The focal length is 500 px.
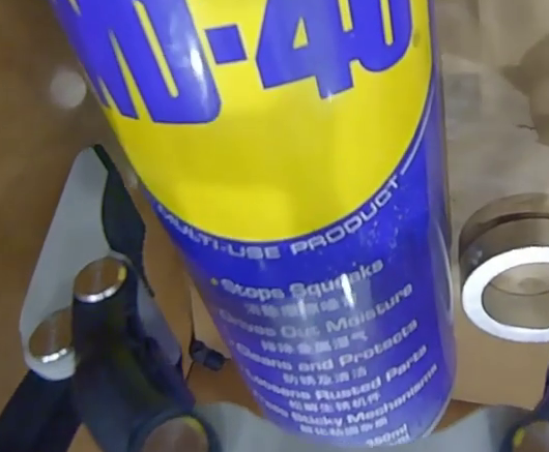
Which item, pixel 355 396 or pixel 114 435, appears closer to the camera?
pixel 114 435

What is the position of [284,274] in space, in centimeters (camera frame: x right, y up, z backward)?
(0.1, -0.8, -9.2)

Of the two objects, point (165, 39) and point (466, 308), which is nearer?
point (165, 39)

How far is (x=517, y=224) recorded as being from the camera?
0.507 feet

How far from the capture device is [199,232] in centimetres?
9.1

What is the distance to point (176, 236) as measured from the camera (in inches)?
3.89

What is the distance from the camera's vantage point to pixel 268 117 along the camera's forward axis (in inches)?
2.75

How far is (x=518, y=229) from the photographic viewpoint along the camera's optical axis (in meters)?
0.154

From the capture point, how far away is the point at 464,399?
0.240 metres

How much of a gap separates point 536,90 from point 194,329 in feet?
0.601

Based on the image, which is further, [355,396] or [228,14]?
[355,396]

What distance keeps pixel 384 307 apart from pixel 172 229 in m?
0.043

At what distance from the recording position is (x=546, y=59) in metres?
0.112

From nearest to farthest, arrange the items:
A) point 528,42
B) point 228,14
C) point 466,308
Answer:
point 228,14
point 528,42
point 466,308

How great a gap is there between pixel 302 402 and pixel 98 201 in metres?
0.062

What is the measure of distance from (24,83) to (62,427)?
0.060 meters

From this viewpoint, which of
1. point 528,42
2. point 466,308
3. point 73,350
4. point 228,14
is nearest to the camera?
point 228,14

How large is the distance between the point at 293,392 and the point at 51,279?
2.14 inches

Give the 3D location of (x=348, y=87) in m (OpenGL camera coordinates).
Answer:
(0.010, 0.019, -0.068)

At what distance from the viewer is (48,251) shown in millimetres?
107

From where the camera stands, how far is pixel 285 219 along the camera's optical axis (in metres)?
0.083

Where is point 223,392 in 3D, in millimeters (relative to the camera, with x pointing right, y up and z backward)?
(-23, -74, -253)
